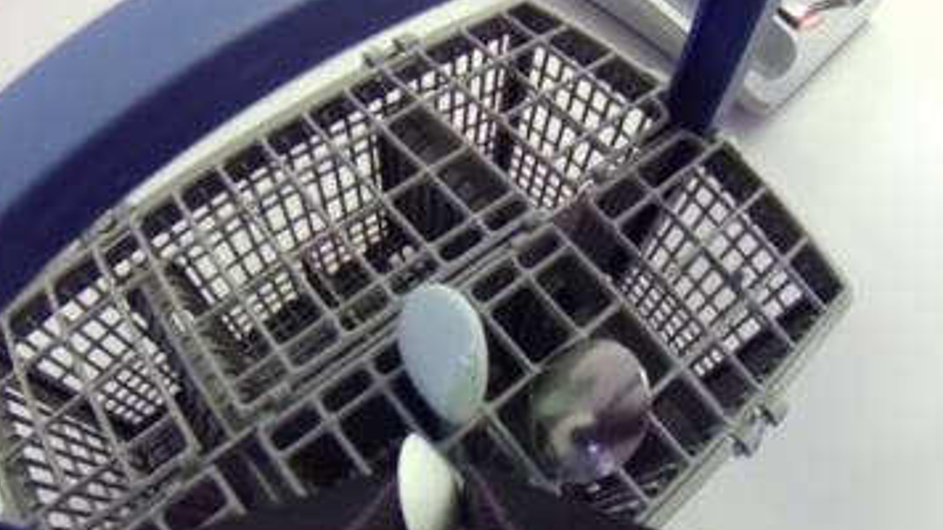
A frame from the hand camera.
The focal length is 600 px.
Looking at this photo, what's the depth of the dark metal spoon (centimetres)? Roughly is fine. Just the number.
12
How far into the scene is the blue handle, counting from the camera (centimetres)? Roughly is fine. Just the number.
4
The dark metal spoon less wide than 1 cm? True or false?
false
How far is the blue handle at pixel (152, 49) to the dark metal spoon at pixel (589, 398) (centimetres)? Roughly is fine. Just the number.
10
